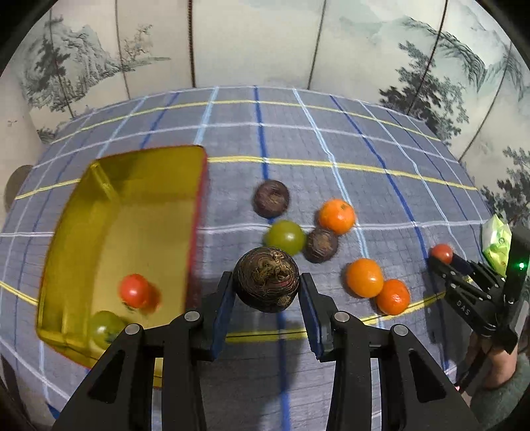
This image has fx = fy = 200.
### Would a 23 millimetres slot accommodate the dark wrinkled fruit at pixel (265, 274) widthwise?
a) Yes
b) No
b

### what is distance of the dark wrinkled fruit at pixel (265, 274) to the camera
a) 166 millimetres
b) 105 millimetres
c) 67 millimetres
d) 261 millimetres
b

